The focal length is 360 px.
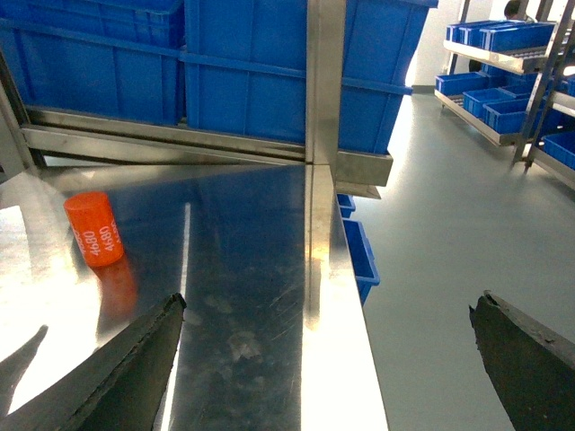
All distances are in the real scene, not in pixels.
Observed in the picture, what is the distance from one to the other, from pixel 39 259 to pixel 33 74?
0.555m

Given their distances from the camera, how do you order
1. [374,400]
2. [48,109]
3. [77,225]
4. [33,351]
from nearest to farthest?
[374,400] → [33,351] → [77,225] → [48,109]

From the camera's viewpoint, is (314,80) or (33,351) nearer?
(33,351)

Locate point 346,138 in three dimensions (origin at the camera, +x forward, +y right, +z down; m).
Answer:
(0.808, 0.119, -0.191)

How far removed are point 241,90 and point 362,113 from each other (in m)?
0.262

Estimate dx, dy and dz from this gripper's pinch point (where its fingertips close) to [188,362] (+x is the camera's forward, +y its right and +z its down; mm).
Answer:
(230, -105, 104)

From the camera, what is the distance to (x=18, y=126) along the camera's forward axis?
2.321ft

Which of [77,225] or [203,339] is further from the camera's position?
[77,225]

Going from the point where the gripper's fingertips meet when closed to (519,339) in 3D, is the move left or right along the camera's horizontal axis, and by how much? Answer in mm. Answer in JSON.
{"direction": "right", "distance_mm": 41}

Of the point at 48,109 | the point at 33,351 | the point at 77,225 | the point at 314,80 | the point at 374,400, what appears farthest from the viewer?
the point at 48,109

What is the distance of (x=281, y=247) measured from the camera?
49.5cm

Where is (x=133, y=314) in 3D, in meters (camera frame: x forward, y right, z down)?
(0.382, -0.169, 0.096)

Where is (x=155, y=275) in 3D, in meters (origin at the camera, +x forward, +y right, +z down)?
(0.441, -0.167, 0.063)

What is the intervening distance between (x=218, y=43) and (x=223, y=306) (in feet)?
1.808

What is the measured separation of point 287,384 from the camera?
12.25 inches

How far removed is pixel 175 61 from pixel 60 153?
1.027 ft

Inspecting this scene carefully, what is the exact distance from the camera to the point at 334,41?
627 millimetres

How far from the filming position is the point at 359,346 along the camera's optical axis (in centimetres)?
34.7

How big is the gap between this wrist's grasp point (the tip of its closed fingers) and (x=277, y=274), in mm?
347

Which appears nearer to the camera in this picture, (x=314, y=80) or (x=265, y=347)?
(x=265, y=347)

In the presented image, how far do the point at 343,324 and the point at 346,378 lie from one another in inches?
2.52

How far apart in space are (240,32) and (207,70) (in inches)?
3.93

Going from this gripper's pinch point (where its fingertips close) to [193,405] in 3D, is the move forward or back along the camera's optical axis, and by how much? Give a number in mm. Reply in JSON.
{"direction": "forward", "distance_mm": 193}

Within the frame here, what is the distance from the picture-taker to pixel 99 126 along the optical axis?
75.7cm

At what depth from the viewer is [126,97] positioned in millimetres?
815

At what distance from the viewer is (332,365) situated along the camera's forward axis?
0.329 metres

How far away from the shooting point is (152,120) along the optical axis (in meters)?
0.848
